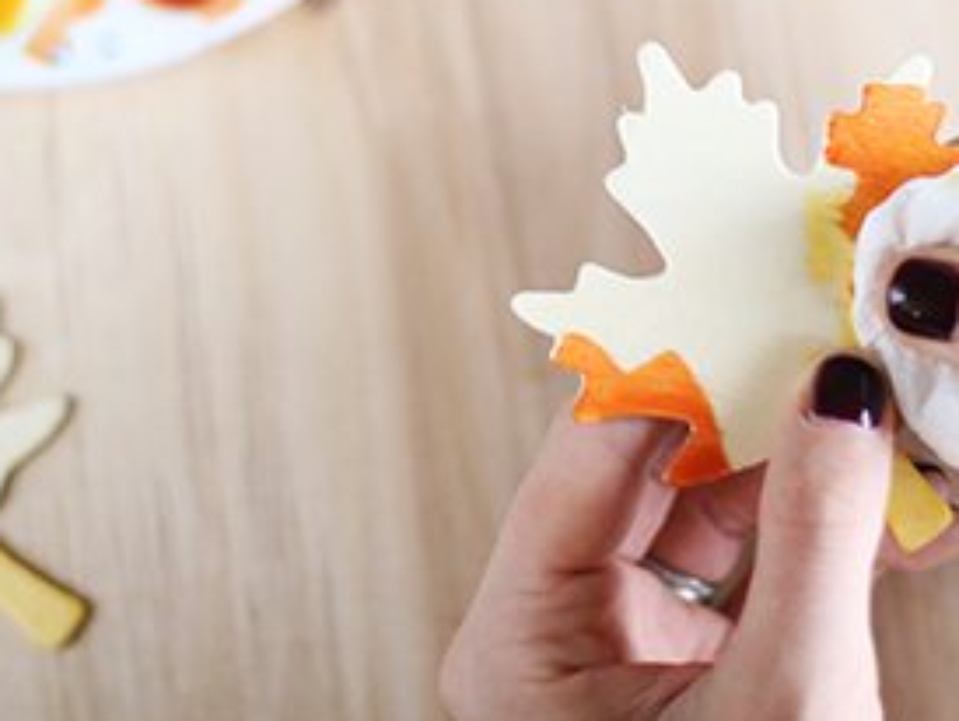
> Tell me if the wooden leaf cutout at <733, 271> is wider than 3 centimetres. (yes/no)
Yes.
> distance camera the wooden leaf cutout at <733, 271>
49.9 centimetres.
